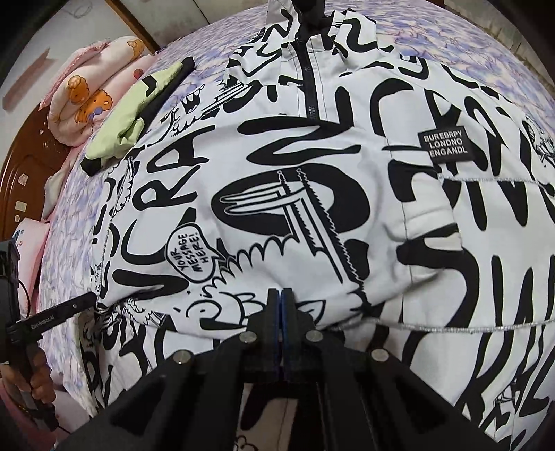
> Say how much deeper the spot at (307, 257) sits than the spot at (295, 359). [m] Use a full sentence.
The spot at (307, 257) sits deeper in the scene than the spot at (295, 359), by 0.053 m.
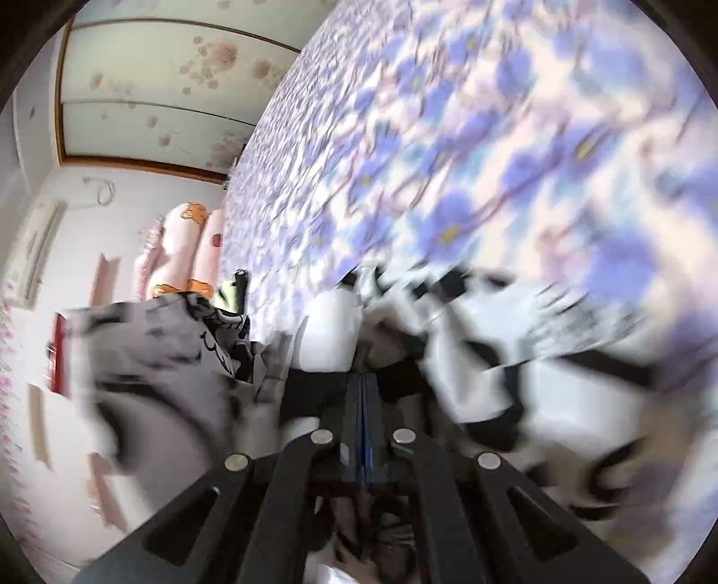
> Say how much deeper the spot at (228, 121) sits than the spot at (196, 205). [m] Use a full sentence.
The spot at (228, 121) sits deeper in the scene than the spot at (196, 205), by 0.291 m.
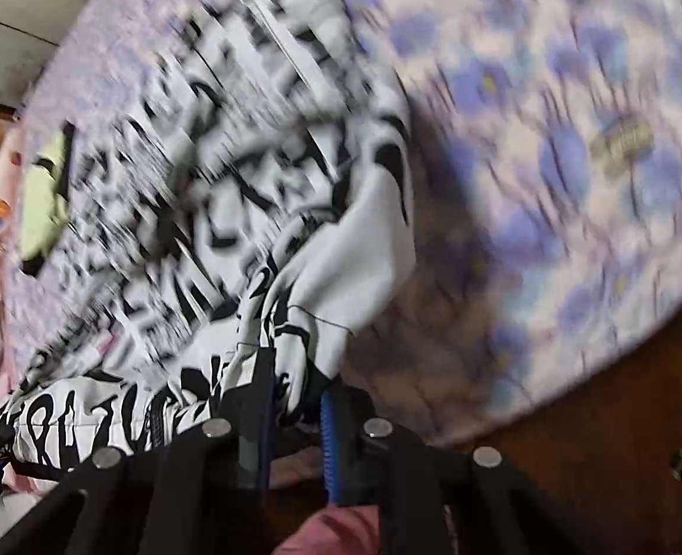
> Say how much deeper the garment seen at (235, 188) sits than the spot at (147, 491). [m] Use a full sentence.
The garment seen at (235, 188) sits deeper in the scene than the spot at (147, 491), by 0.260 m.
